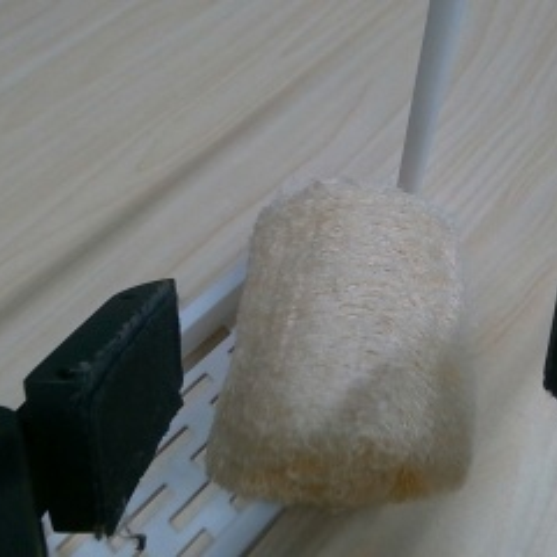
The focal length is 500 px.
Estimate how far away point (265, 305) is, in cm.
12.2
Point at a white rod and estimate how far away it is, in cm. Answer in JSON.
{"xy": [437, 52], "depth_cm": 12.0}
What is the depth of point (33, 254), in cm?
19.7
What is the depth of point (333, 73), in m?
0.251
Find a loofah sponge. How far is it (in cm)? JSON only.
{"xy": [342, 425], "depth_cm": 10.3}
